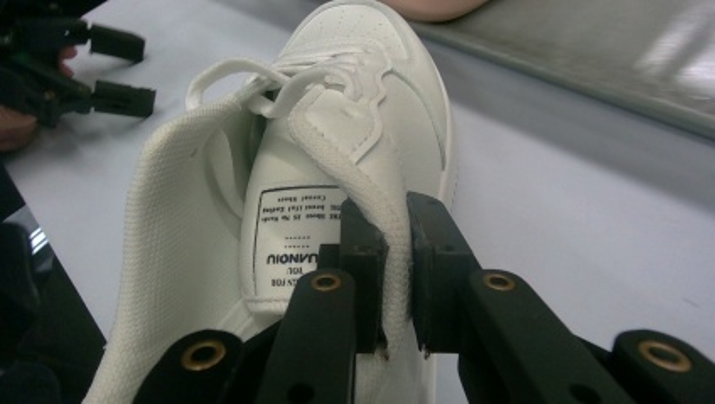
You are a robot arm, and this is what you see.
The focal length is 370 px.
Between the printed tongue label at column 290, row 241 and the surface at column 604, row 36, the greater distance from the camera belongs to the surface at column 604, row 36.
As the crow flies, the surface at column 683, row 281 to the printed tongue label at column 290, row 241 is 17.4 cm.
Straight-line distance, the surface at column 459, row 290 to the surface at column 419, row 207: 3.0 cm.
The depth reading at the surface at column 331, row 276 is 7.4 cm.
